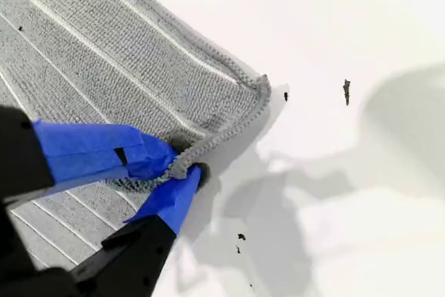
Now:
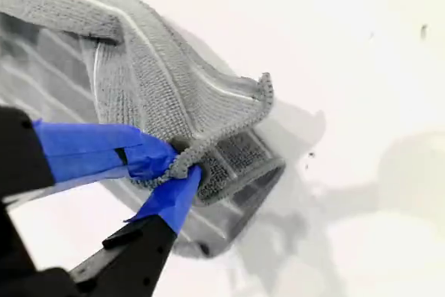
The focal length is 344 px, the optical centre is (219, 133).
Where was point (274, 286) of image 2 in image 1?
out of view
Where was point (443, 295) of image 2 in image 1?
out of view
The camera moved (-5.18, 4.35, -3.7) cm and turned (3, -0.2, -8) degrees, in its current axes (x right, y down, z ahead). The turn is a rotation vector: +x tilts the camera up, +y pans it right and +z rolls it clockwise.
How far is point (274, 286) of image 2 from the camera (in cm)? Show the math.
Same point in image 1: out of view, so can't triangulate
Estimated depth ≈ 24.2 cm
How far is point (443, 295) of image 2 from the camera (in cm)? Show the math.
Same point in image 1: out of view, so can't triangulate
Estimated depth ≈ 19.1 cm
